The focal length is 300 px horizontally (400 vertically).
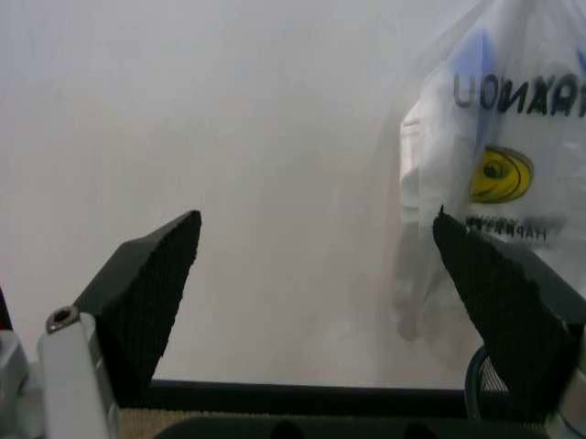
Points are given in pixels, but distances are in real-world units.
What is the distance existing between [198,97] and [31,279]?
1.226ft

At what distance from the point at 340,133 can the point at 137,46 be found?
294 mm

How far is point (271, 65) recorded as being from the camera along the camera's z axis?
16.07 inches

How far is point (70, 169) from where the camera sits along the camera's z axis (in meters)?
0.448

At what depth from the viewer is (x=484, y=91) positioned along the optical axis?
0.382 meters

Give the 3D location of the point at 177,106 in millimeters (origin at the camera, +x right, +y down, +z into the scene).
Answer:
(-163, -122, 423)

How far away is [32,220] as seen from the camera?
469 millimetres

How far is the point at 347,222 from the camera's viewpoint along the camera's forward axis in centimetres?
45.6

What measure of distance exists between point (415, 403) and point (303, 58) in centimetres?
46.1

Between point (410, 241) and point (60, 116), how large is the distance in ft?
1.694

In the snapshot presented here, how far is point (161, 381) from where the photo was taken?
20.62 inches

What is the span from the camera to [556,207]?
1.358 ft

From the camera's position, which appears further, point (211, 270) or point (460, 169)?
point (211, 270)

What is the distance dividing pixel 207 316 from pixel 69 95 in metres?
0.320

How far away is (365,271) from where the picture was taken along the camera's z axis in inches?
18.57

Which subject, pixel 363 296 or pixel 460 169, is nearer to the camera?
pixel 460 169

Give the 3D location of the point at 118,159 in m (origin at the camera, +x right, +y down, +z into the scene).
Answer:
(-0.259, -0.069, 0.443)

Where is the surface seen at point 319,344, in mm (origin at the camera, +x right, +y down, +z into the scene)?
(47, 156, 502)

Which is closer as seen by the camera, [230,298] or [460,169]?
[460,169]

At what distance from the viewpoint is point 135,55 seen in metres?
0.408

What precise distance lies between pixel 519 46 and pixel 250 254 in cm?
42.7
